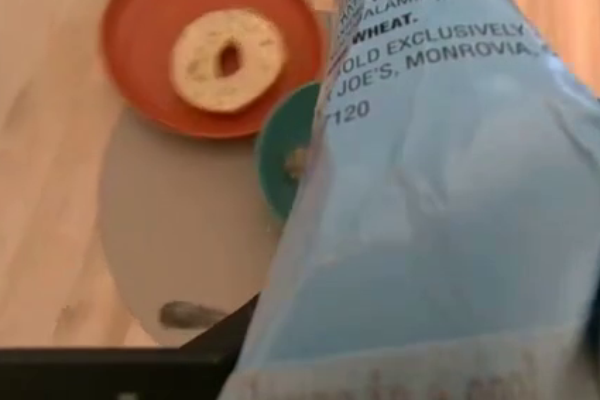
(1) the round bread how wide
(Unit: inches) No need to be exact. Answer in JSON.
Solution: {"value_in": 4}
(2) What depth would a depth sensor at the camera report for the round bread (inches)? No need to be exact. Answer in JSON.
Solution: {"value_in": 17}
